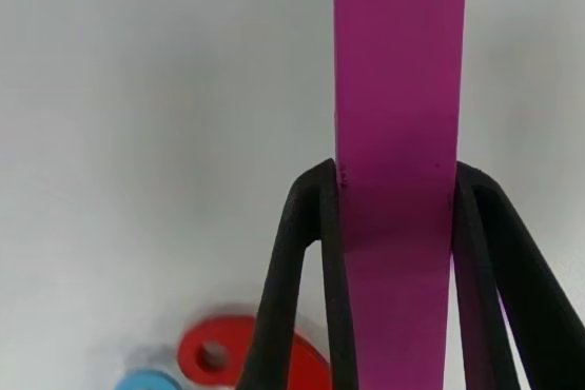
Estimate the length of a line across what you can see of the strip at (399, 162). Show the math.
Actual size ≈ 2.1 cm
Opposite edges: (336, 162), (455, 162)
Apparent size = 455 - 336 = 119 px
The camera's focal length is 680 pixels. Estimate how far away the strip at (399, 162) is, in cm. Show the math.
Depth = focal length * actual size / apparent size = 680 * 2.1 / 119 = 12.0 cm
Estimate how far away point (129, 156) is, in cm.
19.7
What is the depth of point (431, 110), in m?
0.12
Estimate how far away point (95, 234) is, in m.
0.20
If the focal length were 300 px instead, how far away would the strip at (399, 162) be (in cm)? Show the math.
Depth = focal length * actual size / apparent size = 300 * 2.1 / 119 = 5.3 cm
